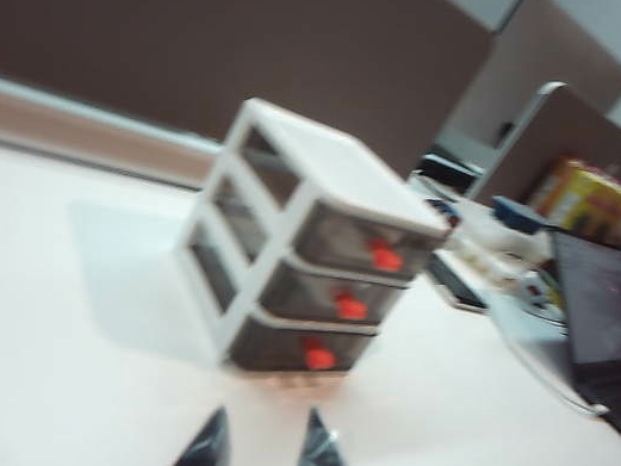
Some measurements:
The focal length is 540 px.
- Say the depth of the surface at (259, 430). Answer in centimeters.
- Somewhere near 37 cm.
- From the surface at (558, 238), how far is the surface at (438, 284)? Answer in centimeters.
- roughly 18 cm
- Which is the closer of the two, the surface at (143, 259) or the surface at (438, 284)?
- The surface at (143, 259) is closer to the camera.
